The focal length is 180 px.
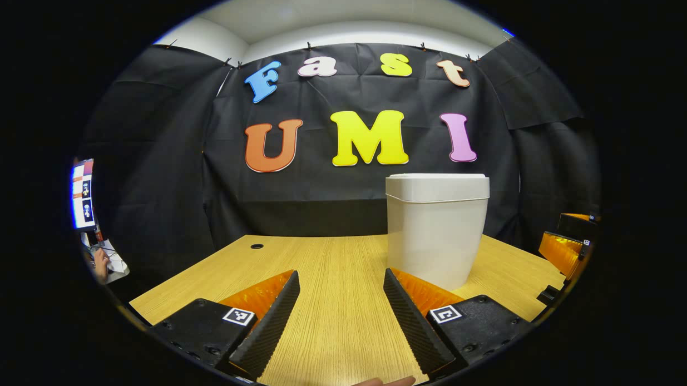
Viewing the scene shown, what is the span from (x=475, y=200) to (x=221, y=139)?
3.363 ft

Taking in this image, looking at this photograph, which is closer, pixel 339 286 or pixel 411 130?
pixel 339 286

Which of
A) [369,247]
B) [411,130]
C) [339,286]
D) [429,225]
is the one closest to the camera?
[429,225]

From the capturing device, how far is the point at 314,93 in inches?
29.70

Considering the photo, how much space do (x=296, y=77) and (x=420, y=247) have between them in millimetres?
1030

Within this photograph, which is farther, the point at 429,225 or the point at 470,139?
the point at 470,139

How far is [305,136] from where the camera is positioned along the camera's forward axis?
0.76 m

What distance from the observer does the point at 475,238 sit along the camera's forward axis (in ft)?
0.83

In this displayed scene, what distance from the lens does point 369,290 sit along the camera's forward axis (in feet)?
1.10

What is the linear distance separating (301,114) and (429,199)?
29.75 inches

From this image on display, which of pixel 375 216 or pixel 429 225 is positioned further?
pixel 375 216

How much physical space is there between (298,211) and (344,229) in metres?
0.21

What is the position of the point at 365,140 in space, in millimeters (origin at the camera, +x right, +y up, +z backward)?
(94, 260, -738)

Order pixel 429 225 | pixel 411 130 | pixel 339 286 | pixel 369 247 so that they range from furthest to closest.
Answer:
1. pixel 411 130
2. pixel 369 247
3. pixel 339 286
4. pixel 429 225

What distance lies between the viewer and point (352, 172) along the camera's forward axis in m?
0.74

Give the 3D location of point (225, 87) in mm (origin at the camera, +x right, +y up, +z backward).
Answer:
(-708, 730, -700)

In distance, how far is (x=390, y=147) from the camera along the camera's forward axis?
0.73m

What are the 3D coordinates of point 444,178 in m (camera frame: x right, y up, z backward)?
(0.154, 0.026, -0.239)

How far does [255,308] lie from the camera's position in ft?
0.25

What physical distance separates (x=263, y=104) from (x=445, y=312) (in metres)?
1.02

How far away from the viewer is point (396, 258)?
0.33 metres

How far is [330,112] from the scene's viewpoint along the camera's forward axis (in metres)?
0.75

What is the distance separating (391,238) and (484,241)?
458 mm
